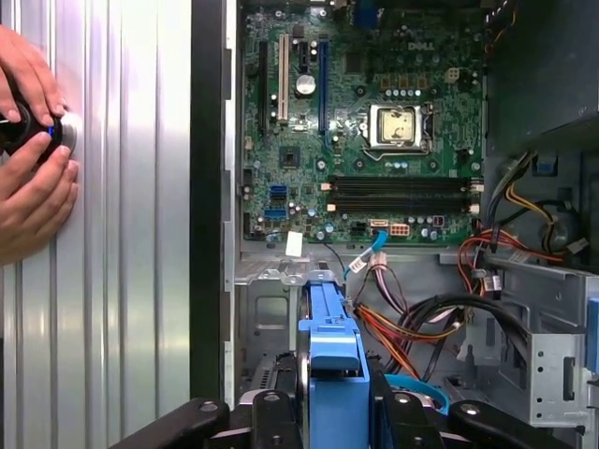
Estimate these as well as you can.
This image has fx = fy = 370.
Please tell me the depth of pixel (x=153, y=332) as seen from the camera. No need to be exact. -> 407 mm
farther from camera: pixel (x=233, y=21) or pixel (x=514, y=48)? -> Pixel (x=514, y=48)
Give me the direct distance from pixel (x=116, y=218) to pixel (x=233, y=21). No need to be exact. -> 266 mm
Estimate depth: pixel (x=29, y=300). No need to be exact. -> 408 mm
